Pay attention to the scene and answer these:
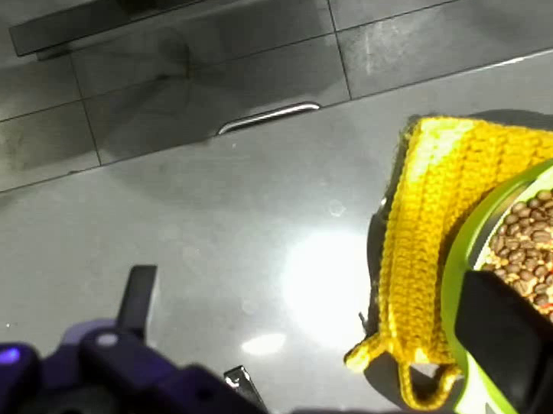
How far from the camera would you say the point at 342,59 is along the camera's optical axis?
1333 mm

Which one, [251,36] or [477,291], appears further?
[251,36]

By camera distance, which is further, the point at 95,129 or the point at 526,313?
the point at 95,129

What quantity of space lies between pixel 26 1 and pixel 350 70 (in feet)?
2.456

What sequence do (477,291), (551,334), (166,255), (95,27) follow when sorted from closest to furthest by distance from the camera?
(551,334), (477,291), (166,255), (95,27)

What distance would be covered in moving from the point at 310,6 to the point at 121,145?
1.750 ft

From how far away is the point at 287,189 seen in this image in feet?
1.347

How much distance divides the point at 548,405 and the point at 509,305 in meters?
0.051

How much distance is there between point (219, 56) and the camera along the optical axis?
4.234 ft

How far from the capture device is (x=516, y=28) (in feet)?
4.563

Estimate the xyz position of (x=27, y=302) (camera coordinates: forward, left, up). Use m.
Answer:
(0.387, 0.180, -0.069)

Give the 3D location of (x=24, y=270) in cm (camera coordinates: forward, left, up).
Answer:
(38.5, 18.1, -4.5)

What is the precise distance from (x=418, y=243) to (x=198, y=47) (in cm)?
100.6

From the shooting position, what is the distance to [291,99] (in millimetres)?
1319

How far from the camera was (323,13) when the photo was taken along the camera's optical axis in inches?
52.01

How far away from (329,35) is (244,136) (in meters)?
0.993

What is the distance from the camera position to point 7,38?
47.76 inches

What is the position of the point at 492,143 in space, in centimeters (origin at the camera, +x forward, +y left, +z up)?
(40.6, -14.6, 4.3)

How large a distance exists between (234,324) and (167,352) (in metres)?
0.054

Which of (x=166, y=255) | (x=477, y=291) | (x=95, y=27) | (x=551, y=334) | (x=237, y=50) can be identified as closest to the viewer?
(x=551, y=334)

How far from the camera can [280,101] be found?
1.316m

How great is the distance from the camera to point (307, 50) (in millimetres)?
1320

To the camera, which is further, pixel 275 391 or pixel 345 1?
pixel 345 1
